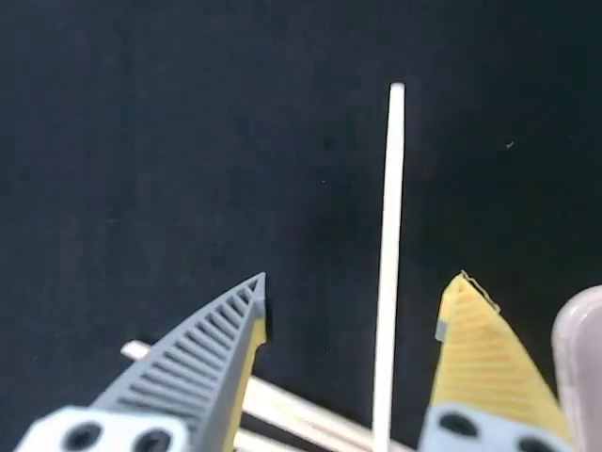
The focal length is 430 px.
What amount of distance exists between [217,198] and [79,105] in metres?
0.06

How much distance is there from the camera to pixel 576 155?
14.7 centimetres

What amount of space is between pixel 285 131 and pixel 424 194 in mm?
53

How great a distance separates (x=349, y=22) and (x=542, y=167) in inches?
3.24

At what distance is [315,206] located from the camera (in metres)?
0.15

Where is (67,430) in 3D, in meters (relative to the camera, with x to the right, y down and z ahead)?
(-0.037, 0.035, 0.071)

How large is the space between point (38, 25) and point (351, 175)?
11.6 centimetres

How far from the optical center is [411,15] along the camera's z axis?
0.466ft

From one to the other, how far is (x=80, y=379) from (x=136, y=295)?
3.9 cm

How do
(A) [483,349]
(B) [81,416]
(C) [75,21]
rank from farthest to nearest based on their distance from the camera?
(C) [75,21] > (A) [483,349] > (B) [81,416]

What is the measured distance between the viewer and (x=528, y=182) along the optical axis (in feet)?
0.49

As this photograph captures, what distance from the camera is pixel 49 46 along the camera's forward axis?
143mm

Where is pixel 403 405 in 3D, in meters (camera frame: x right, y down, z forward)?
(0.042, 0.068, 0.159)

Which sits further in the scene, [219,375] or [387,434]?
[387,434]

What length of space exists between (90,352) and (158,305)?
3.1 centimetres

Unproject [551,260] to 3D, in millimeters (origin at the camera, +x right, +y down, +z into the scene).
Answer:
(92, 14, 152)

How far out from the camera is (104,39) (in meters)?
0.14

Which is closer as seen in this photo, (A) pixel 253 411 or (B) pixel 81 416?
(B) pixel 81 416

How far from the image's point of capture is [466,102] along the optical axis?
0.14 meters

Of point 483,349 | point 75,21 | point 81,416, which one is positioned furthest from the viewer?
point 75,21

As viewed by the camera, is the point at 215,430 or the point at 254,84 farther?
the point at 254,84

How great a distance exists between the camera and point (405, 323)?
155 mm

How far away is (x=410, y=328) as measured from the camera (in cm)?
15.5
